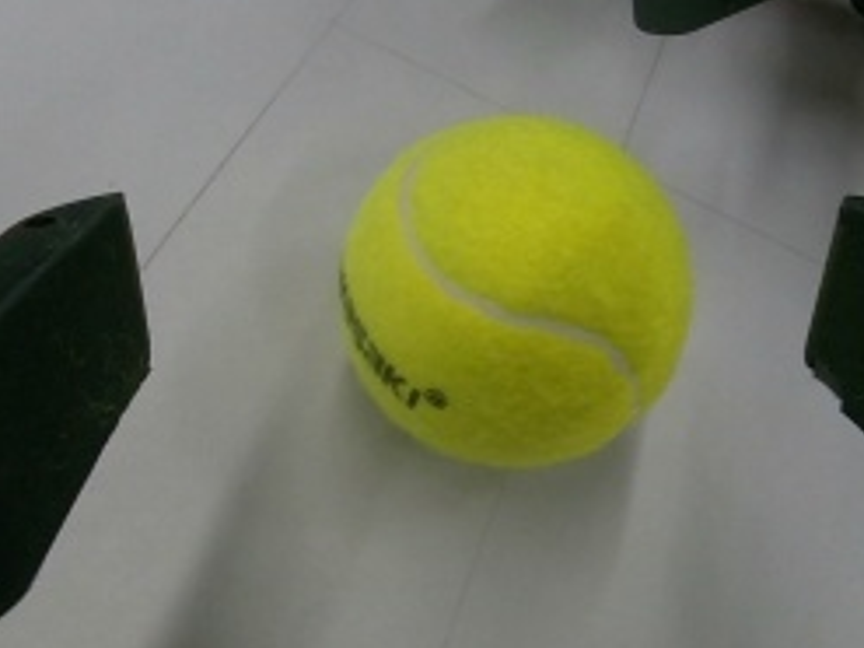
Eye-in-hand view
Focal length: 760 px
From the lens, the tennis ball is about 5in away.
